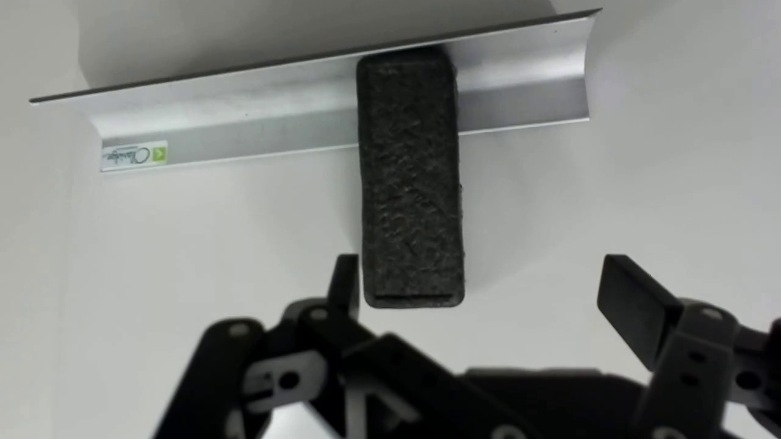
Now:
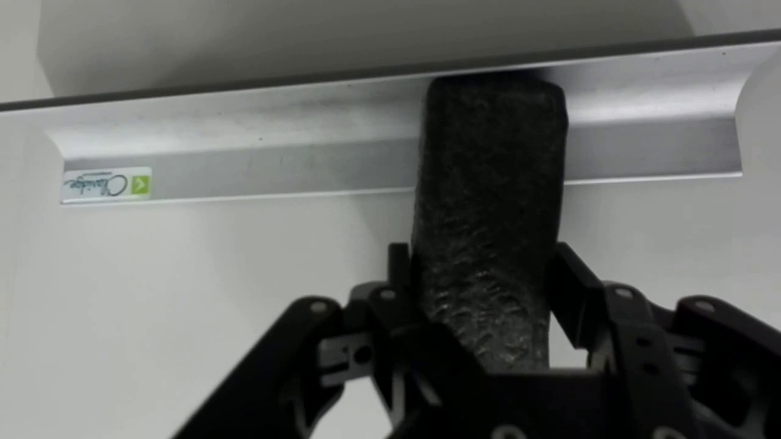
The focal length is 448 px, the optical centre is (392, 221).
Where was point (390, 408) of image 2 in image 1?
on the gripper
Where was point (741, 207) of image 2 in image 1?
[592, 142]
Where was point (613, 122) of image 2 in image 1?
[500, 86]
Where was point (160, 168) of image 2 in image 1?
[174, 140]
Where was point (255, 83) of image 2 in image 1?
[237, 69]
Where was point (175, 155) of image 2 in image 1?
[184, 130]
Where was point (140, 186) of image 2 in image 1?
[159, 155]
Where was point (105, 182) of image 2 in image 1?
[133, 153]
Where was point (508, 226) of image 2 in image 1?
[411, 157]
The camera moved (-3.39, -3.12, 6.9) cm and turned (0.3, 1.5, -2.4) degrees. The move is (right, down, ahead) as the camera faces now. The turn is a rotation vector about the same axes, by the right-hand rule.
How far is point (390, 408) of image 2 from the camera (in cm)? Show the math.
In image 1: it moves with the camera, so can't triangulate
Depth: about 11.2 cm
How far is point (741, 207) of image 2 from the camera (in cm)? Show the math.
In image 1: (592, 142)
Lens distortion: small
With the camera's turn undone = (592, 142) rotated by (-0.3, -1.5, 2.4) degrees = (581, 153)
Parallax in x = 581 - 741 = -160 px
Pixels from centre = 581 - 392 = 189 px
Depth = (focal length * move right - pixels from centre * move ahead) / parallax = (448 * (-3.39) - 189 * 6.9) / (-160) = (-1518.72 - 1304.1) / (-160) = -2822.82 / (-160) = 17.6 cm
